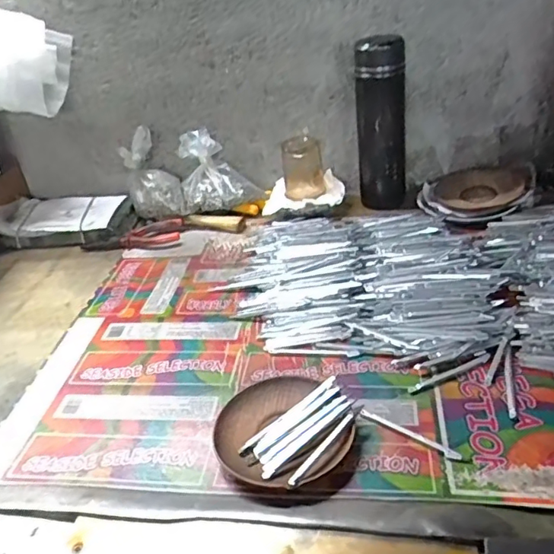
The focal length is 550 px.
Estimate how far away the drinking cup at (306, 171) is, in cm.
83.8
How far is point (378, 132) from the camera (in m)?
0.759
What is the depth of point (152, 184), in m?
0.798
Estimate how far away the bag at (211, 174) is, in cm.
84.8
